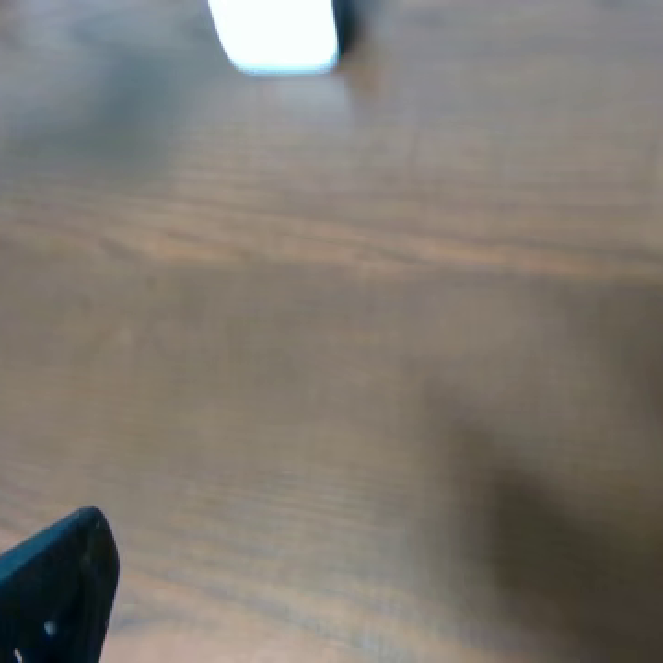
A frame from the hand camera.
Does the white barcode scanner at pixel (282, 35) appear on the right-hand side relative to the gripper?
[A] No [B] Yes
[A]
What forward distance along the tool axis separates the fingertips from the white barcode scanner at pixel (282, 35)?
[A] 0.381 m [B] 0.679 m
[A]
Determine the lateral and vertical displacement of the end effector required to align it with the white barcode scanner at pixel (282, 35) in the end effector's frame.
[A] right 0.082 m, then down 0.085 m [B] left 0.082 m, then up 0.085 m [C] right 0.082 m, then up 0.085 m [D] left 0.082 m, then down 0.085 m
[B]
